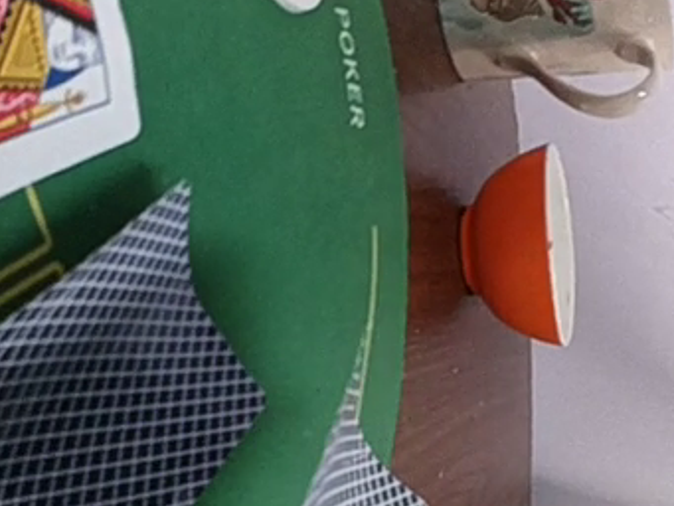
Estimate how far from the lens the spot at pixel (627, 68) is.
A) 240 millimetres
B) 361 millimetres
C) 106 millimetres
D) 160 millimetres
B
Estimate how far from the lens the spot at pixel (222, 188) is.
A) 326 millimetres
B) 83 millimetres
C) 42 millimetres
D) 164 millimetres
D
Estimate how far from the lens the spot at pixel (495, 54) is.
A) 546 millimetres
B) 386 millimetres
B
Estimate how far from the lens the spot at pixel (647, 485) is.
A) 583 millimetres
B) 1143 millimetres
A
Estimate how far from the lens the spot at pixel (390, 230) is.
A) 581 millimetres
B) 122 millimetres
C) 56 millimetres
D) 267 millimetres
D
Estimate how far from the lens the spot at pixel (159, 483) is.
A) 121 millimetres
B) 220 millimetres
A
what depth is the spot at pixel (255, 429) at
A) 658 millimetres
B) 1299 millimetres
C) 169 millimetres
D) 333 millimetres
C
Let me check the distance from the spot at pixel (159, 483) to the spot at pixel (495, 54).
A) 208 millimetres
B) 128 millimetres
C) 339 millimetres
C
